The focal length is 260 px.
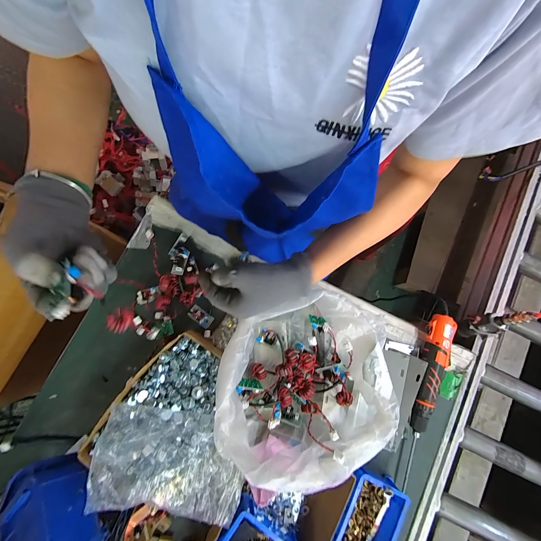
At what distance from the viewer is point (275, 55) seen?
15.2cm

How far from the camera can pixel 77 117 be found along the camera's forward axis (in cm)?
29.4

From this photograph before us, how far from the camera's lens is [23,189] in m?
0.26

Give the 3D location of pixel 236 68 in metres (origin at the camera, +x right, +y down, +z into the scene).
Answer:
(-0.021, -0.125, 0.159)

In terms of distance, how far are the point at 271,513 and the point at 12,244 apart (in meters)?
0.59

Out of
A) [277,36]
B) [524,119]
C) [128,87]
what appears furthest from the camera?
[524,119]

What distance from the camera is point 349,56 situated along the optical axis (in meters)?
0.15

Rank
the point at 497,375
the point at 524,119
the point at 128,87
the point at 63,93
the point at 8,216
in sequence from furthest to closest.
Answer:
the point at 497,375
the point at 8,216
the point at 63,93
the point at 524,119
the point at 128,87

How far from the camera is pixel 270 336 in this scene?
0.47 m

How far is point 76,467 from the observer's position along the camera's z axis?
441 millimetres

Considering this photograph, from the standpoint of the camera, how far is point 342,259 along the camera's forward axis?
319mm

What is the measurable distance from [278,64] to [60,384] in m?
0.63

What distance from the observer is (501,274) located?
60.6cm

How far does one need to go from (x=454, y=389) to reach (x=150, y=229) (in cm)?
71.5

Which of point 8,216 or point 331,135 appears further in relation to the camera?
point 8,216

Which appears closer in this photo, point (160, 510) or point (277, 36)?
point (277, 36)

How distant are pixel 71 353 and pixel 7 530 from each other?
0.818 feet

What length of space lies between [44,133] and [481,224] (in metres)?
1.59

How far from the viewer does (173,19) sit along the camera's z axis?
0.15 m

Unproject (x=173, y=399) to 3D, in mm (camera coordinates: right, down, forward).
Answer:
(-168, 223, 444)

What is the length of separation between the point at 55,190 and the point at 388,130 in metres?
0.34

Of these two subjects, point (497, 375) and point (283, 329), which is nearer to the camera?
point (283, 329)

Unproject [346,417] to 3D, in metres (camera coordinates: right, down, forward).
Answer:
(0.137, 0.264, 0.463)
